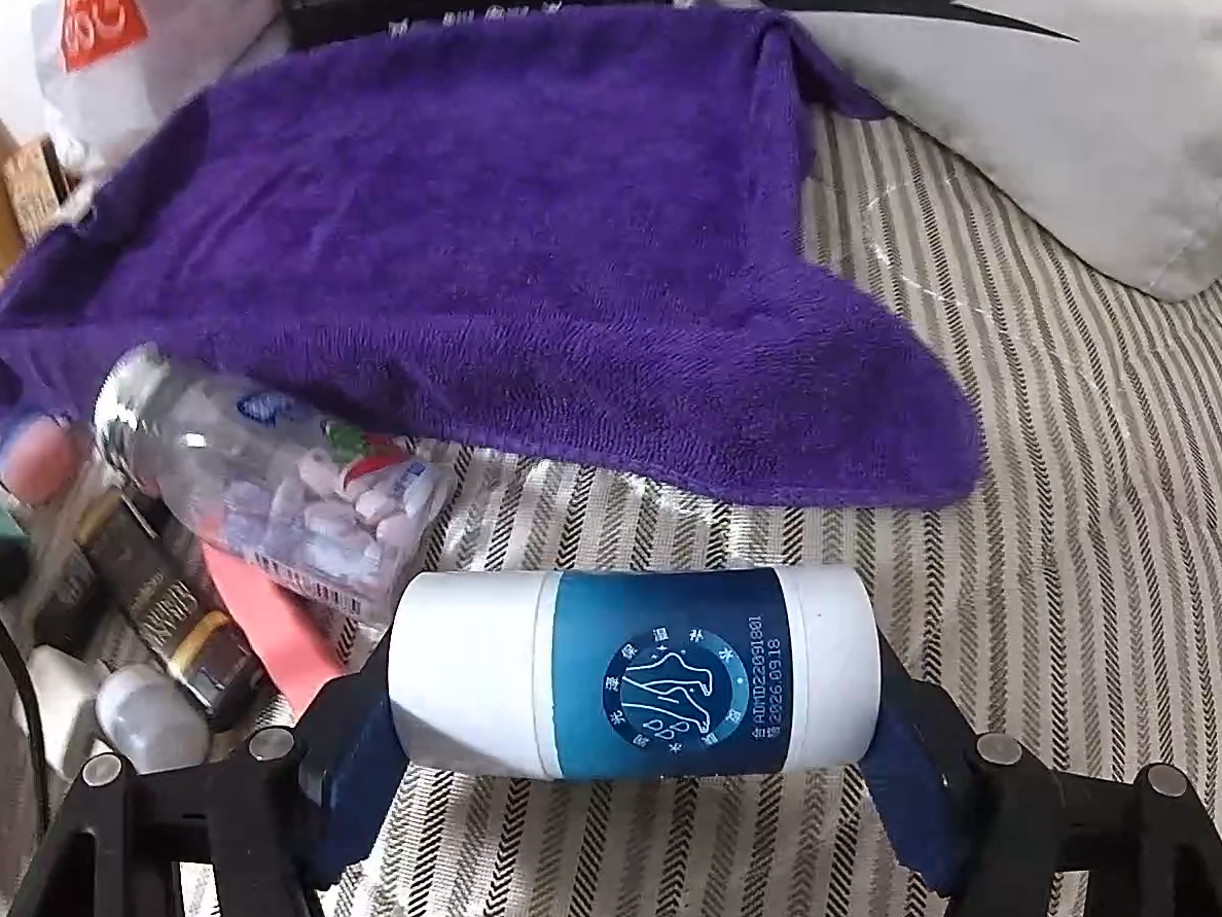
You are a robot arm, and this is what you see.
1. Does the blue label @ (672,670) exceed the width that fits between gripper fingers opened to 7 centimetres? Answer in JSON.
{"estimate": false}
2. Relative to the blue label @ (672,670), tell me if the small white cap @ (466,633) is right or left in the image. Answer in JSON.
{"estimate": "left"}
